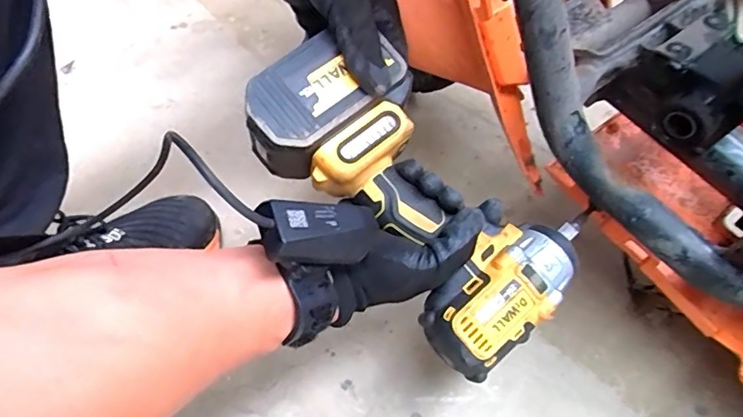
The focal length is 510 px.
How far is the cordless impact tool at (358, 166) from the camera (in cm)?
37.4
